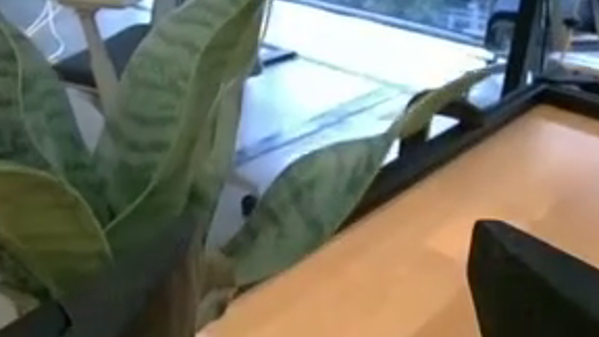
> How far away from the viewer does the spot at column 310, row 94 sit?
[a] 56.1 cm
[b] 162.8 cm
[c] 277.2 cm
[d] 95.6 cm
c
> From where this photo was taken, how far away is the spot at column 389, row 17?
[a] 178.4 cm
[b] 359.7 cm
b
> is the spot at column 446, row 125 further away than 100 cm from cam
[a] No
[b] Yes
a
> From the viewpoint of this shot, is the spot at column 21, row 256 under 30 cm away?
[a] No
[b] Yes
b
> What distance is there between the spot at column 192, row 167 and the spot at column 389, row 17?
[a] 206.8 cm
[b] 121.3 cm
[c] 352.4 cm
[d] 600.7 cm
c
